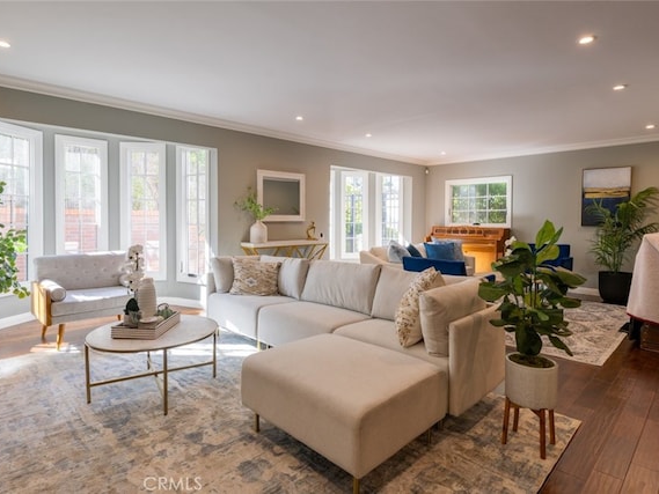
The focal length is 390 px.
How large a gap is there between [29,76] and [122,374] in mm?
2808

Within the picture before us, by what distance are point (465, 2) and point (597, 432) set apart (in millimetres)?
2673

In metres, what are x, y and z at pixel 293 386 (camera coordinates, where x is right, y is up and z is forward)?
(-0.19, -0.72, 1.99)

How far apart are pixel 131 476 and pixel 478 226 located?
721cm

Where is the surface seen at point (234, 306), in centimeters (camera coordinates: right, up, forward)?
(-95, -59, 384)

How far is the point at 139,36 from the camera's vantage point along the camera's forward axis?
8.76 ft

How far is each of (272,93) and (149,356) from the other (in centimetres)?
275

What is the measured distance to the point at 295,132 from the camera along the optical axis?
569cm

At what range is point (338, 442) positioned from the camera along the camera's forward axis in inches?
69.1

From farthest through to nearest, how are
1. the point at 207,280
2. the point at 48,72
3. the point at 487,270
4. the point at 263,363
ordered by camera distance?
the point at 487,270, the point at 207,280, the point at 48,72, the point at 263,363

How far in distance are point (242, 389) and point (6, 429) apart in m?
1.43

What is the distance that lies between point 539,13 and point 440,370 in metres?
2.24

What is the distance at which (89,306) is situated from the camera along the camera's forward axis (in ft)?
12.5

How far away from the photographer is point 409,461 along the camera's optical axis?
2061mm

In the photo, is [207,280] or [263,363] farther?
[207,280]

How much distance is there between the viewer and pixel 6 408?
250 cm

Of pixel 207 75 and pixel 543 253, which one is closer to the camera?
pixel 543 253

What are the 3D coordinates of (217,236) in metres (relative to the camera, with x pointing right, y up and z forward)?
(-1.50, 0.14, 5.13)

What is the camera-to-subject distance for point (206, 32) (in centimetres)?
264

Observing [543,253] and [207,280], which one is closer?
[543,253]

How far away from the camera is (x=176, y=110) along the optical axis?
4.55 m

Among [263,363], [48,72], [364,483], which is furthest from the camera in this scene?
[48,72]

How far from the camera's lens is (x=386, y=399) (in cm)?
183
